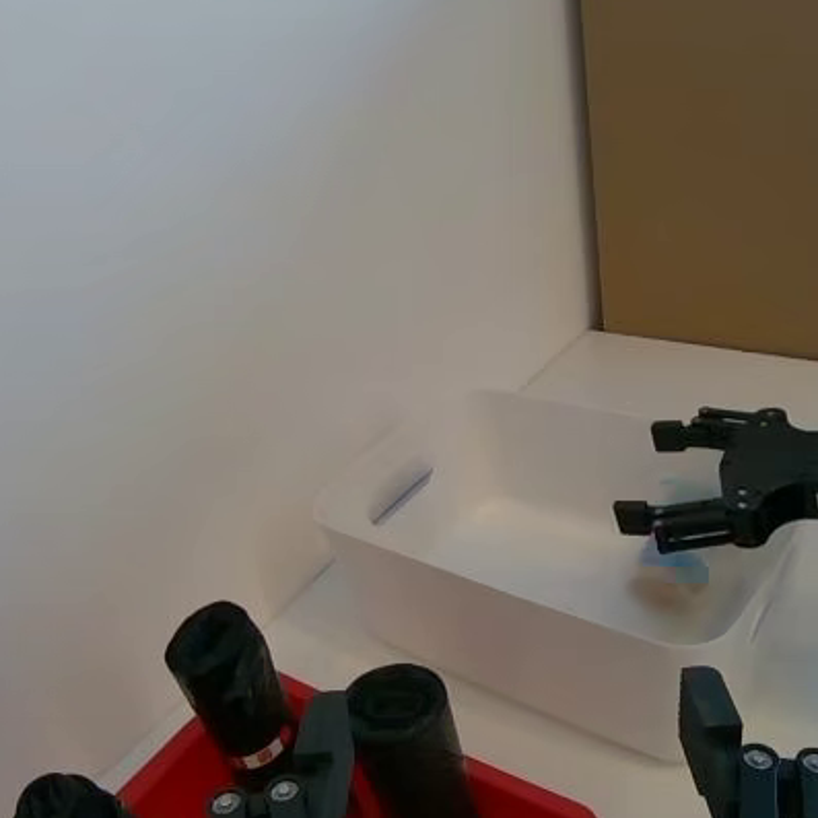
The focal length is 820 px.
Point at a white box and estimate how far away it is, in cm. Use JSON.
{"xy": [485, 555], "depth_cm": 66.5}
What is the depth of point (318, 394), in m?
0.636
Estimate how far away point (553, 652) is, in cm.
46.9
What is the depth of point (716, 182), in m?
0.817
